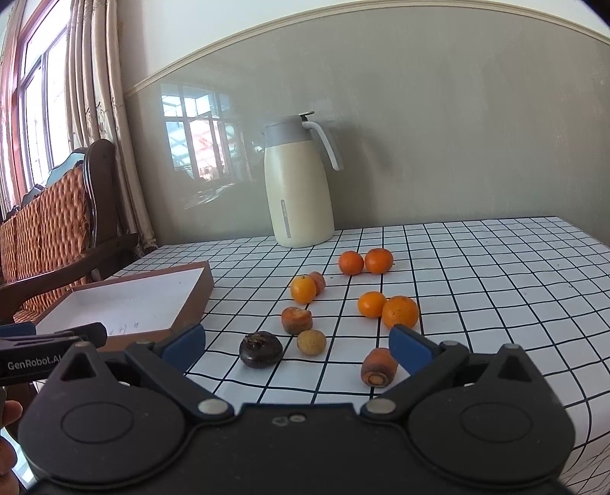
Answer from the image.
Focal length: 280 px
Is the separation between the spot at pixel (418, 347) and the camera under 6 inches? Yep.
Estimate depth: the spot at pixel (311, 211). Report lengths in inches. 22.6 inches.
Say how far the spot at pixel (311, 211) is from the spot at pixel (418, 347). Report lengths in inches. 19.4 inches.
Judging by depth only, is the spot at pixel (525, 374) nearer to the viewer than the spot at pixel (333, 108)? Yep.
Does the camera see the spot at pixel (288, 158) from a shorter distance than the spot at pixel (189, 77)? Yep.
